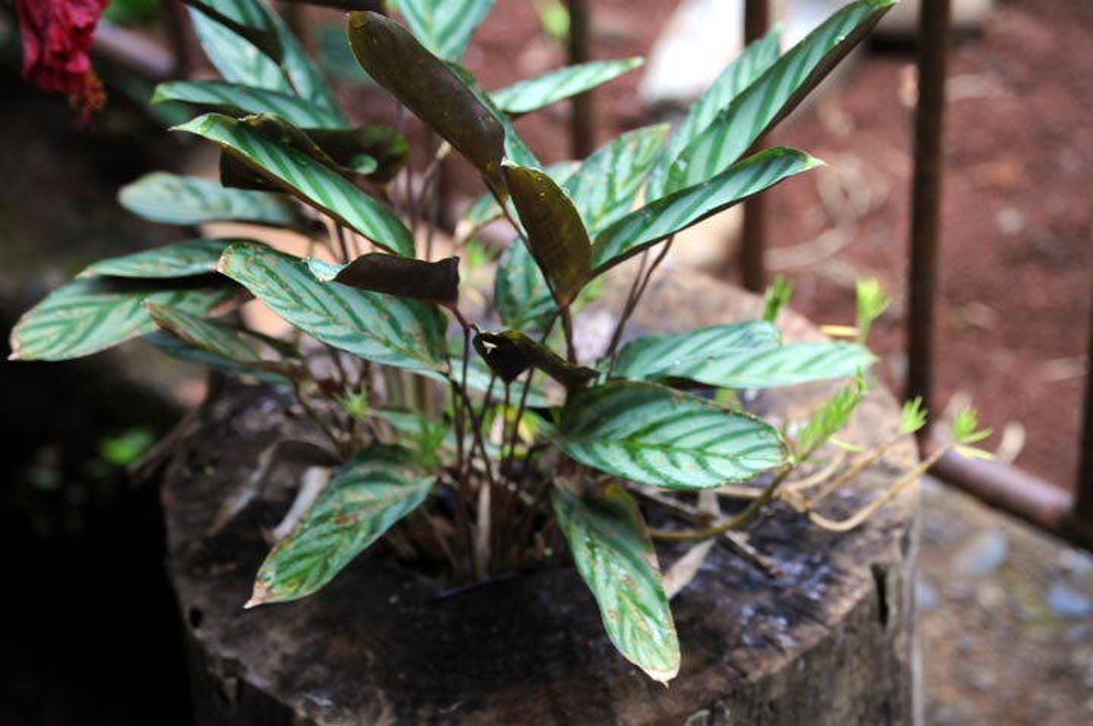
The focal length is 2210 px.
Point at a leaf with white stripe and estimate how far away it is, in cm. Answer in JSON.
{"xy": [304, 178], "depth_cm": 108.9}
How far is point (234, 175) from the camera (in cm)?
111.9
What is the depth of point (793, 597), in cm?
120.6
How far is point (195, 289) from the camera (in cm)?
119.0
